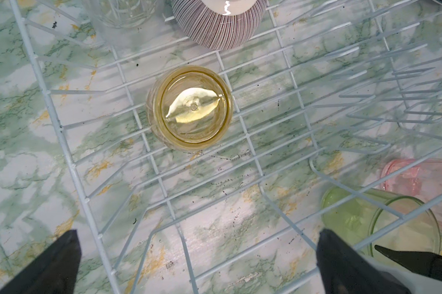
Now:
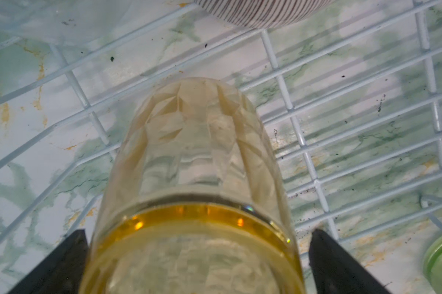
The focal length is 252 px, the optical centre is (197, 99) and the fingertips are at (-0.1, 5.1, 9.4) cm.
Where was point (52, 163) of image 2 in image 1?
[87, 126]
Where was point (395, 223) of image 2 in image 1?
[298, 179]
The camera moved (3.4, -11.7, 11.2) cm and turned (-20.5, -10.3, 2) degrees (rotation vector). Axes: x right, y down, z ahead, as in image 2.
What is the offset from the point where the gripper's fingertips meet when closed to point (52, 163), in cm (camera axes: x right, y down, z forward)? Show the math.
In image 1: (87, 126)
Lens distortion: small
Corrected for the turn = (87, 126) rotated by (20.5, 10.3, -2) degrees = (135, 38)
Parallax in y = 38 - 163 = -125 px
Pixels from centre = 38 - 99 = -61 px
Depth = (focal length · move down - pixels from centre · move ahead) / parallax = (252 · (-11.7) - (-61) · 11.2) / (-125) = (-2948.4 - (-683.2)) / (-125) = -2265.2 / (-125) = 18.1 cm
Right of the camera ≈ -10.5 cm
Down from the camera ≈ 4.4 cm
From the fingertips = (right, down, depth) - fingertips = (-10.5, 4.4, 18.1) - (-0.1, 5.1, 9.4) = (-10.4, -0.7, 8.7) cm
Would closing now pinch that exact spot? no
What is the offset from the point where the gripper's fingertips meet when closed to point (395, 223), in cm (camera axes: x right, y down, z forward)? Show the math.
In image 1: (298, 179)
Lens distortion: small
Corrected for the turn = (298, 179) rotated by (20.5, 10.3, -2) degrees = (351, 85)
Parallax in y = 85 - 223 = -138 px
Pixels from centre = 85 - 99 = -14 px
Depth = (focal length · move down - pixels from centre · move ahead) / parallax = (252 · (-11.7) - (-14) · 11.2) / (-138) = (-2948.4 - (-156.8)) / (-138) = -2791.6 / (-138) = 20.2 cm
Right of the camera ≈ 15.9 cm
Down from the camera ≈ 9.4 cm
From the fingertips = (right, down, depth) - fingertips = (15.9, 9.4, 20.2) - (-0.1, 5.1, 9.4) = (16.0, 4.3, 10.8) cm
Would closing now pinch that exact spot? no
